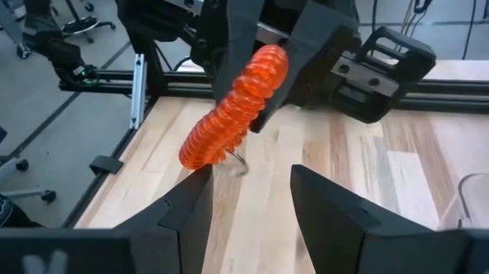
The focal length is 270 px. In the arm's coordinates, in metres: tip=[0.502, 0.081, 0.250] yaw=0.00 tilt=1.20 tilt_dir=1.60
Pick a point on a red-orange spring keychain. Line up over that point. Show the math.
Red-orange spring keychain: at (218, 134)
Going straight down, the gripper lands at: (252, 172)
Error right in the picture ≈ -0.011 m
Error up in the picture ≈ -0.002 m
Picture right, in the arm's axes = (cos(yaw), sin(yaw)) = (cos(0.00), sin(0.00)) = (1.000, 0.000)
Picture up, in the arm's axes = (-sin(yaw), cos(yaw)) = (0.000, 1.000)
Move = error right * picture right + error up * picture up = -0.011 * (1.000, 0.000) + (-0.002) * (0.000, 1.000) = (-0.011, -0.002) m
Target = tip + move = (0.502, 0.081) + (-0.011, -0.002) = (0.491, 0.079) m
Distance to move = sqrt((-0.011)^2 + (-0.002)^2) = 0.011 m
Lined up before moving (within 0.02 m)? 0.011 < 0.02, so yes
